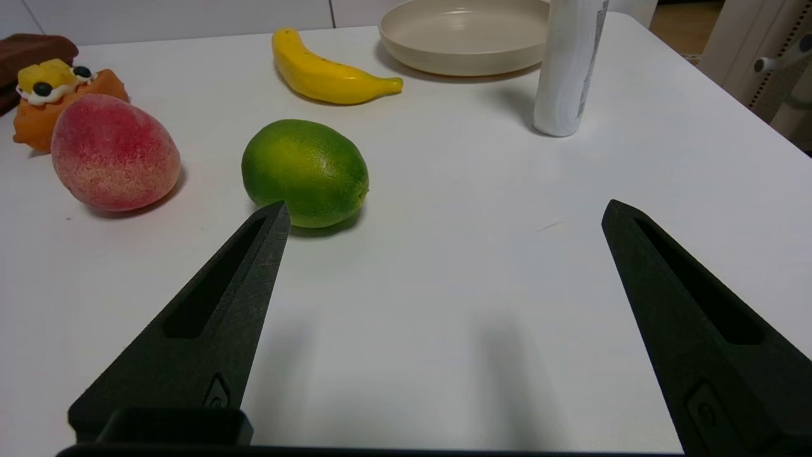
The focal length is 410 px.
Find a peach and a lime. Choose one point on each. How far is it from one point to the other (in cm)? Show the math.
Peach: pixel (114, 151), depth ≈ 25.7 cm
Lime: pixel (302, 162), depth ≈ 22.9 cm
Difference in the image plane ≈ 12.7 cm
Depth difference = 25.7 - 22.9 = 2.8 cm
Total distance = √(difference in the image plane² + depth difference²) = √(12.7² + 2.8²) = 13.0 cm
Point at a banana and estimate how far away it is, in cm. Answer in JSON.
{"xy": [328, 81], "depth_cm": 38.3}
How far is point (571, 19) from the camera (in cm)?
27.1
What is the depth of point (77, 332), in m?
0.218
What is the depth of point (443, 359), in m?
0.194
